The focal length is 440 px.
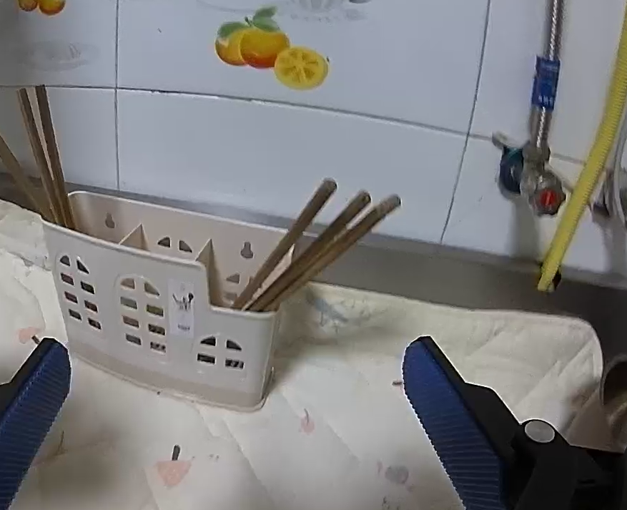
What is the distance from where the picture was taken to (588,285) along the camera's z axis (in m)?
0.398

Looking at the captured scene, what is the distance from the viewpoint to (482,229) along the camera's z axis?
1.336 feet

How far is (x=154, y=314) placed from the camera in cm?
30.5

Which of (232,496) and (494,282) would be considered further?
(494,282)

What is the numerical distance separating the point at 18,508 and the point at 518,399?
1.457 feet

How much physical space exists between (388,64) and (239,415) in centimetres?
31.6

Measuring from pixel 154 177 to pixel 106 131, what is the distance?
0.068m

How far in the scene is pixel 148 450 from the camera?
0.966 feet

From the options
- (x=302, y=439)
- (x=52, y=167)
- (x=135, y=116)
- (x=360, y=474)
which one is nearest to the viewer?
(x=52, y=167)

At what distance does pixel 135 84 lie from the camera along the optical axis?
364mm

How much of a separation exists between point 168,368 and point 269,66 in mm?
267

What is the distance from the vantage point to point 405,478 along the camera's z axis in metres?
0.312

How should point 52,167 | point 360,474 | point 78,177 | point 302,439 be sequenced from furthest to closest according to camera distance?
point 78,177, point 302,439, point 360,474, point 52,167

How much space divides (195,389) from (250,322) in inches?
3.67

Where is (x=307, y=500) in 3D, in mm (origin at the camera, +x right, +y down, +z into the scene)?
(2, 178, 285)

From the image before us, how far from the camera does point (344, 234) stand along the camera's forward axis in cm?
23.6

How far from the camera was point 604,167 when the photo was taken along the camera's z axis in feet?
1.151

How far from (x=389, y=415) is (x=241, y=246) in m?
0.196

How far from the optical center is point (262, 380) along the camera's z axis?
341mm

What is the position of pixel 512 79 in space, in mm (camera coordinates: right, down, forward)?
(180, -146, 336)

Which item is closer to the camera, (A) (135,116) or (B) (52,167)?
(B) (52,167)

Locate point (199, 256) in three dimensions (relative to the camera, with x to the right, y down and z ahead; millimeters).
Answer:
(-86, 1, 329)

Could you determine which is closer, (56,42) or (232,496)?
(232,496)
